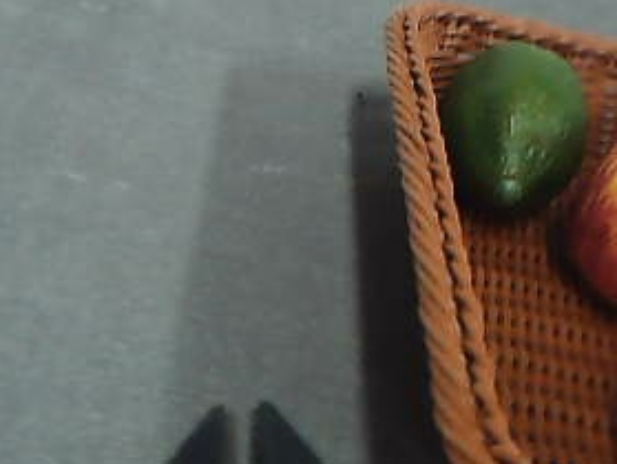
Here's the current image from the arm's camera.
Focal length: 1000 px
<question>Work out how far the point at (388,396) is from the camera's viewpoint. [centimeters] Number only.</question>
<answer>31.3</answer>
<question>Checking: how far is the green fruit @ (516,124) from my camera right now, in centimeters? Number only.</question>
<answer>36.9</answer>
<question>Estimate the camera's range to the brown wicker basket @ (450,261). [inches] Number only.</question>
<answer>11.0</answer>
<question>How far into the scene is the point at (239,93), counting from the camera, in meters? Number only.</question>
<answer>0.452</answer>
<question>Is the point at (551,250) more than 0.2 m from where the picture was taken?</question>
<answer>Yes.</answer>
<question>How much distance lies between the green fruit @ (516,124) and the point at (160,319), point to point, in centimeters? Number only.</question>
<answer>15.0</answer>
